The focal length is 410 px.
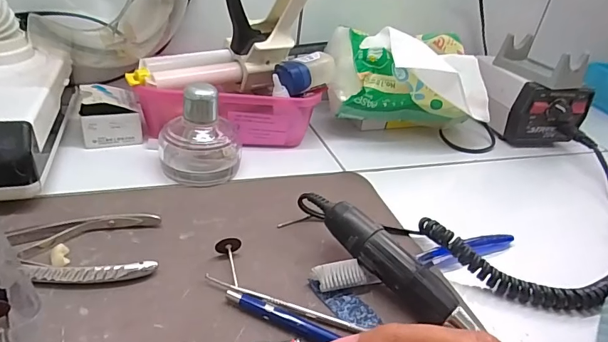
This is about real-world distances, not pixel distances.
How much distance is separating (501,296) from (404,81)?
24.7 cm

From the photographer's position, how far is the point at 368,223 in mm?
298

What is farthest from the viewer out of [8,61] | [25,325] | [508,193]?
[508,193]

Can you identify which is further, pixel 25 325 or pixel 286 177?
pixel 286 177

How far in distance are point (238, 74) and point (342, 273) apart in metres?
0.255

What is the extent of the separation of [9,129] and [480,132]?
503 mm

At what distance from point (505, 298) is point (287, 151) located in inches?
9.91

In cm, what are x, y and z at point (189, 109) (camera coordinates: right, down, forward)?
(-10.0, -5.4, 36.4)

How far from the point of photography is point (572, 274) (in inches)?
21.31

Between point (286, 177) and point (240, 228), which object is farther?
point (286, 177)

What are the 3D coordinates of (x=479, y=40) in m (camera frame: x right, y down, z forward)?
(0.261, -0.194, 0.617)

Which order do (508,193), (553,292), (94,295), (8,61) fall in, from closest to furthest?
(94,295) < (553,292) < (8,61) < (508,193)

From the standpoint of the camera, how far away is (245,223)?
340 mm

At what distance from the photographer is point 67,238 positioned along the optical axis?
0.299 m

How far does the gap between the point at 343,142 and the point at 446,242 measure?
24.9cm

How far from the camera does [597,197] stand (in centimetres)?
49.3

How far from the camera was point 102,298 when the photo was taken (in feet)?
0.859

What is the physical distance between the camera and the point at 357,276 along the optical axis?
289 mm

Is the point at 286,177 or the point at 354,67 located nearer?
the point at 286,177

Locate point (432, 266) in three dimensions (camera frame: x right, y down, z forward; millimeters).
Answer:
(100, 74, 323)

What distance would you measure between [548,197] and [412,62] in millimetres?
294

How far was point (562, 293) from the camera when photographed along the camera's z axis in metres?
0.300

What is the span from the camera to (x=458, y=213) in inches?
27.13
